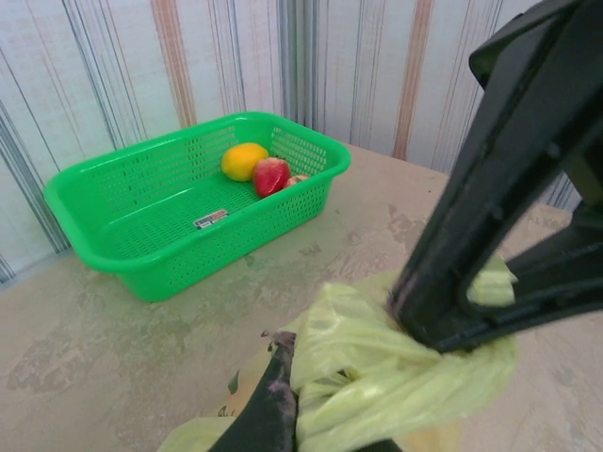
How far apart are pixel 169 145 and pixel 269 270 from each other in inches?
10.70

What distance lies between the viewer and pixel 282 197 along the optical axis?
1.483 ft

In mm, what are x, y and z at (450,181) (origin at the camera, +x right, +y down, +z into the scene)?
(38, -10, 90)

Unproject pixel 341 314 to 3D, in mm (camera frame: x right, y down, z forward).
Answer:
(10, 21, 83)

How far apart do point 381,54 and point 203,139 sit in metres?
0.38

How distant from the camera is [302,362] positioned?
0.253 feet

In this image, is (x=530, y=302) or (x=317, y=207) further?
(x=317, y=207)

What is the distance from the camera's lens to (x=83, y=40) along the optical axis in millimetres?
476

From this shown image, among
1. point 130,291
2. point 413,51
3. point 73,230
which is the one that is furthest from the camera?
point 413,51

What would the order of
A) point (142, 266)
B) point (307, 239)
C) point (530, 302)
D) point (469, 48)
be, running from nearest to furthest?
point (530, 302), point (142, 266), point (307, 239), point (469, 48)

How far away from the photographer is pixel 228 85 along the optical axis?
694 millimetres

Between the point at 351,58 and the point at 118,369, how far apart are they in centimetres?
67.0

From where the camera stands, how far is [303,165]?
1.999 feet

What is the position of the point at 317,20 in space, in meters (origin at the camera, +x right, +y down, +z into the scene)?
(0.039, -0.413, 0.740)

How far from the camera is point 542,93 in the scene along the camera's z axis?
7.3cm

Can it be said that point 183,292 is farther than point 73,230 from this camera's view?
Yes

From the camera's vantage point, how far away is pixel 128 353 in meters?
0.39

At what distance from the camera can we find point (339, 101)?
31.51 inches

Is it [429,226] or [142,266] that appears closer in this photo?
[429,226]

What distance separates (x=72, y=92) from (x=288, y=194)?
0.32 meters

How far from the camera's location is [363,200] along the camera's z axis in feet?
2.00

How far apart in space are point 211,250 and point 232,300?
67mm

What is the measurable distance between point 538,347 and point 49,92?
0.65 m
